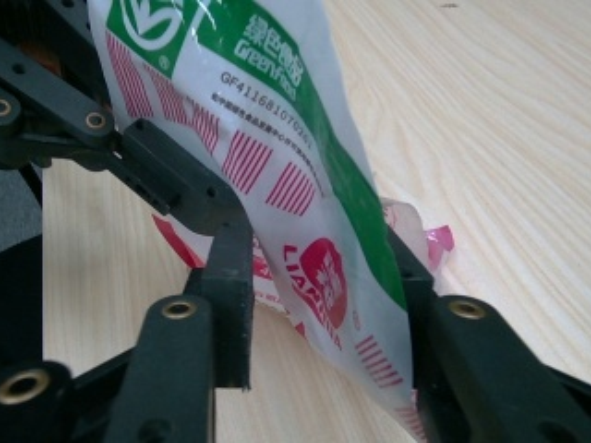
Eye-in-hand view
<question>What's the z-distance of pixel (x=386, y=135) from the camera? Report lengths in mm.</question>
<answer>The camera is 290 mm from pixel (x=386, y=135).</answer>
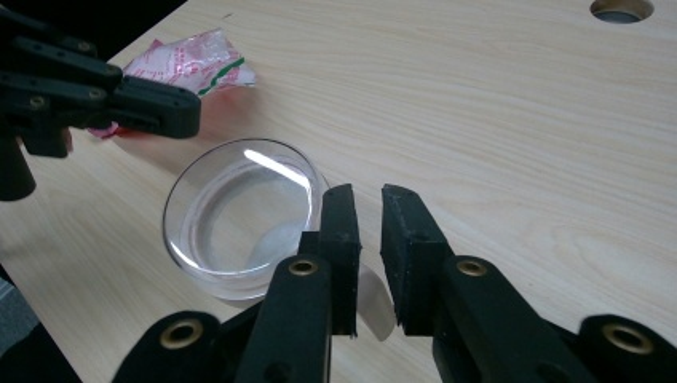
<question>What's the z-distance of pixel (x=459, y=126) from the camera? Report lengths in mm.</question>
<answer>The camera is 291 mm from pixel (x=459, y=126).</answer>
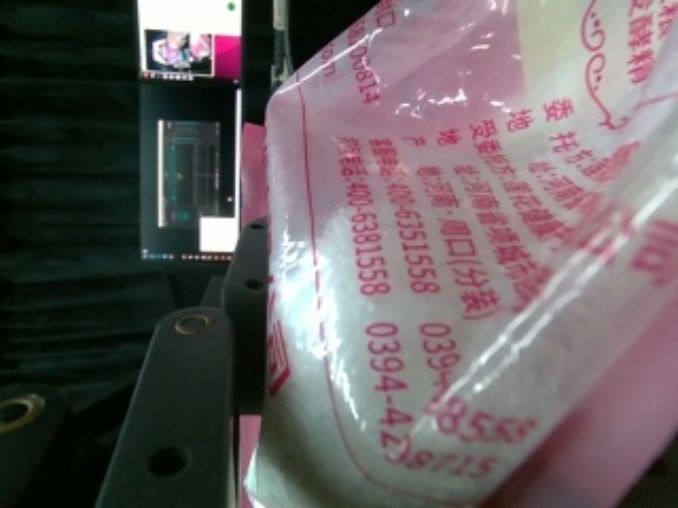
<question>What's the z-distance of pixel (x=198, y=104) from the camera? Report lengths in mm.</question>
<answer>The camera is 1781 mm from pixel (x=198, y=104).</answer>
